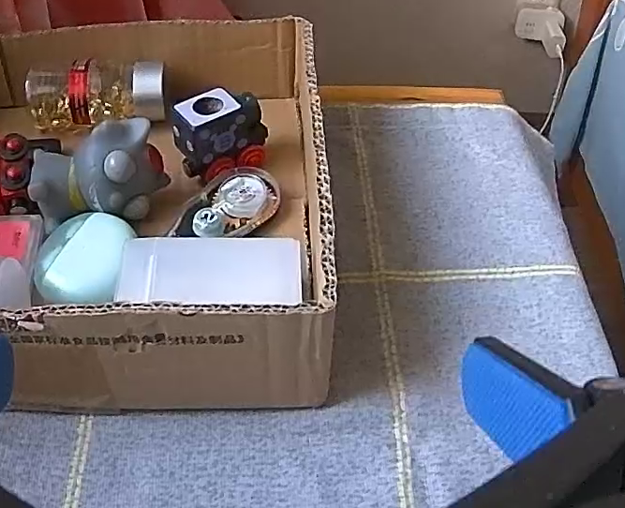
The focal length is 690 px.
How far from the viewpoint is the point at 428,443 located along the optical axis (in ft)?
1.029

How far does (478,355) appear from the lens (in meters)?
0.128

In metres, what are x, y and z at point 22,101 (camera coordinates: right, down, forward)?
(-0.208, -0.107, 0.462)

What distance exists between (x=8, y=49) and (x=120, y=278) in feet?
0.761

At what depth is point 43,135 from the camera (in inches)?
17.35

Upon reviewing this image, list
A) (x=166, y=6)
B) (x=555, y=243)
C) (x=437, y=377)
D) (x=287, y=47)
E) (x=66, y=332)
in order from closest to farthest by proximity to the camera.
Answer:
1. (x=66, y=332)
2. (x=437, y=377)
3. (x=555, y=243)
4. (x=287, y=47)
5. (x=166, y=6)

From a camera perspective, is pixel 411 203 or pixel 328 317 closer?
pixel 328 317

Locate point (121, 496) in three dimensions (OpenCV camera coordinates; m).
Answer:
(-0.082, 0.109, 0.289)

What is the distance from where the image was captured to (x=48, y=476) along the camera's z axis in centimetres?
29.1

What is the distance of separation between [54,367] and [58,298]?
0.050 m

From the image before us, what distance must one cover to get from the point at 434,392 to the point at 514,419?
22.5cm

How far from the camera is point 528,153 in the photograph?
1.523ft

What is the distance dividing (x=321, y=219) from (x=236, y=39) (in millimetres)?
195

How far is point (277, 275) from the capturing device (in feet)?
1.012

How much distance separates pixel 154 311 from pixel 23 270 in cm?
9.6

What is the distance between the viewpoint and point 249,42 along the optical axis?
0.447m

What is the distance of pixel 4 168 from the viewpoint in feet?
1.190

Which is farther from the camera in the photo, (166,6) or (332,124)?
(166,6)

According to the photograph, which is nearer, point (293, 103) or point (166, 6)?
point (293, 103)

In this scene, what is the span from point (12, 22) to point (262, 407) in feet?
1.452

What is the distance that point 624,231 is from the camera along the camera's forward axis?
0.928 m

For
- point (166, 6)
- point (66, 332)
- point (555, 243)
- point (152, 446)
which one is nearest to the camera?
point (66, 332)

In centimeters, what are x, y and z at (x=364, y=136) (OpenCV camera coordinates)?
(3.6, -7.9, 47.0)
